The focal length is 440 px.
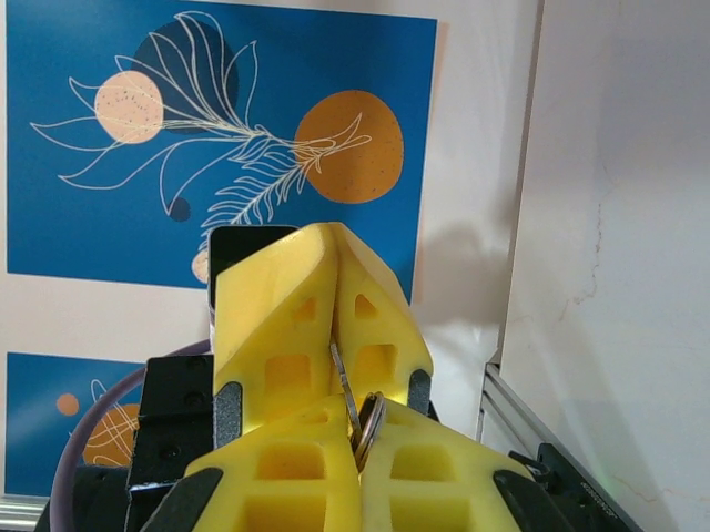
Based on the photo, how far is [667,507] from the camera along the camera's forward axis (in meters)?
0.29

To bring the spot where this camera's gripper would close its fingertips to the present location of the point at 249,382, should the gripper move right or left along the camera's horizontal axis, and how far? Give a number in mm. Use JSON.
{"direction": "left", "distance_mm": 23}

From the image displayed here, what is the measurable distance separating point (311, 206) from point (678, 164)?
45.0 cm

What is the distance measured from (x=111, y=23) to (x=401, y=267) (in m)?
0.55

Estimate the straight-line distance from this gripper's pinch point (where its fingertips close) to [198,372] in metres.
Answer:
0.08

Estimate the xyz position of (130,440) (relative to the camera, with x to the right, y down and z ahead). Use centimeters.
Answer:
(-35.5, 27.9, 69.0)

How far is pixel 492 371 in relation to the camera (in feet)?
2.10

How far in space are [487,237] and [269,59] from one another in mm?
410

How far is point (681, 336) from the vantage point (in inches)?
11.17

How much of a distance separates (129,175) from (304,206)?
267mm

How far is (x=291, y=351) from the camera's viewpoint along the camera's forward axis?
0.09 meters

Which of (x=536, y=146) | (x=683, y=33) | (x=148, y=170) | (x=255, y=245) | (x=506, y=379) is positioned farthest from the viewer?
(x=148, y=170)

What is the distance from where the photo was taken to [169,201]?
0.65 m

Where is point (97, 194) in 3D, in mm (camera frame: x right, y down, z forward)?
(-385, -108, 651)

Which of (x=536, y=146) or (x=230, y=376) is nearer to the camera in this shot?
(x=230, y=376)

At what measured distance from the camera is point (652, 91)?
1.093 ft

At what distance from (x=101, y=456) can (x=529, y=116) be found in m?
0.83

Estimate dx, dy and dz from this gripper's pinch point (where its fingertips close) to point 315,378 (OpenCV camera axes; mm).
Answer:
(-10, -9, 2)

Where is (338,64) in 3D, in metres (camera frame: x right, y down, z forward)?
(-0.020, -0.289, 0.623)

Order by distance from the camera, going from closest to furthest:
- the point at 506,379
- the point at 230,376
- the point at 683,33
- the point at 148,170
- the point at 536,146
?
the point at 230,376
the point at 683,33
the point at 536,146
the point at 506,379
the point at 148,170

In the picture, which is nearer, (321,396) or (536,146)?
(321,396)

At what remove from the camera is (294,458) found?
73mm

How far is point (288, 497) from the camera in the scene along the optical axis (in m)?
0.06

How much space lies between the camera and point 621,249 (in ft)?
1.17

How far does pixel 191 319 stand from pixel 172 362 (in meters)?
0.55

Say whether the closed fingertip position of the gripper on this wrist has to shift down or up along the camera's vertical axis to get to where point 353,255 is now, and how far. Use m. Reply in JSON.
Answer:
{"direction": "up", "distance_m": 0.036}

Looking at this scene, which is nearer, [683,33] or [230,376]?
[230,376]
